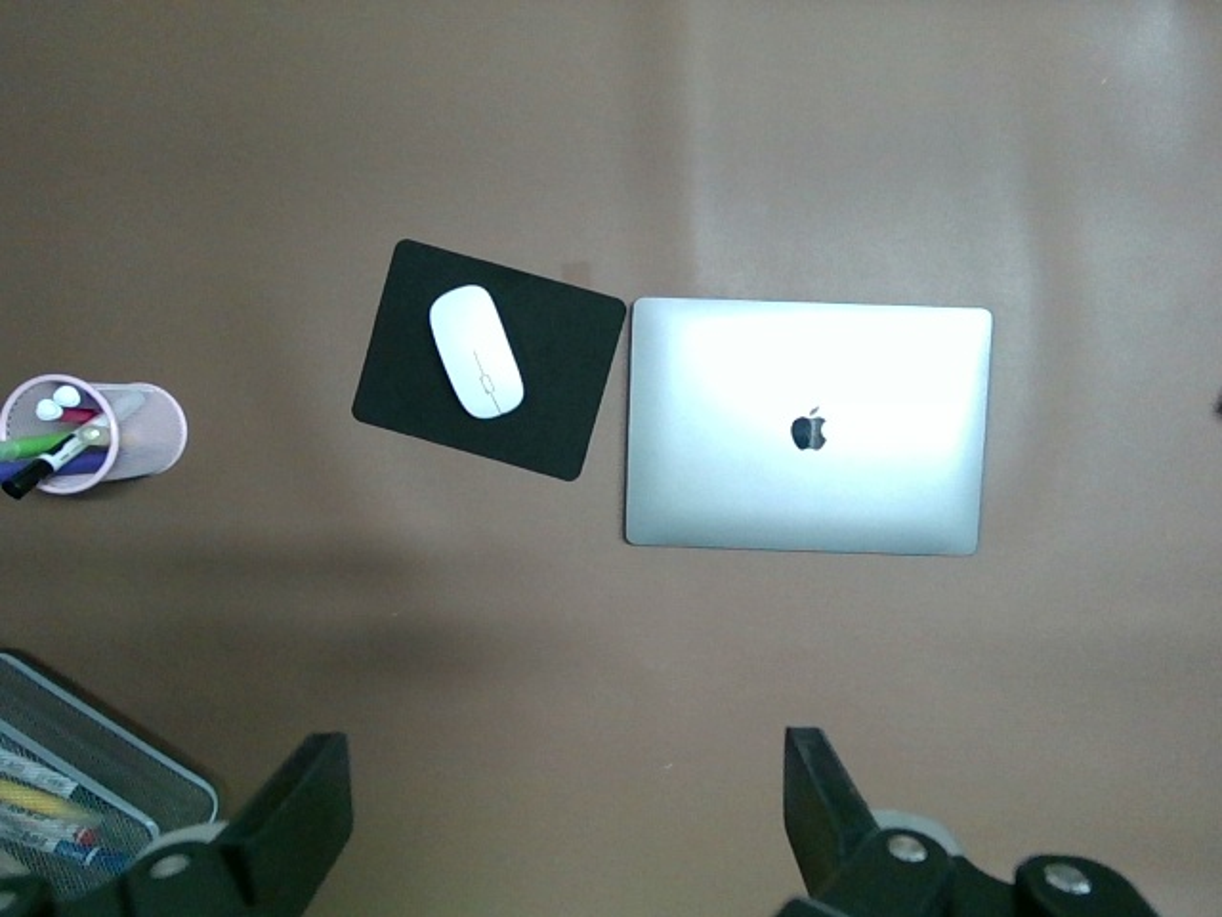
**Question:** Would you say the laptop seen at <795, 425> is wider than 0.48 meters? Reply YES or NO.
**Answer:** NO

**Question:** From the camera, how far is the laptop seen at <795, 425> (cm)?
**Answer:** Somewhere near 63.1 centimeters.

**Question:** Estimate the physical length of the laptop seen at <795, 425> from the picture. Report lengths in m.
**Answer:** 0.302 meters end to end.

